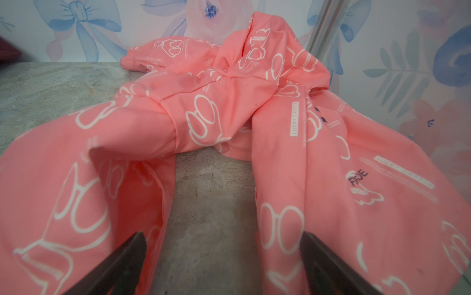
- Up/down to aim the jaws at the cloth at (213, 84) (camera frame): up
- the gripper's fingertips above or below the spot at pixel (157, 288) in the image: above
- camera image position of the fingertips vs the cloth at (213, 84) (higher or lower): lower
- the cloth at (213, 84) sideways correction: 8 millimetres to the left
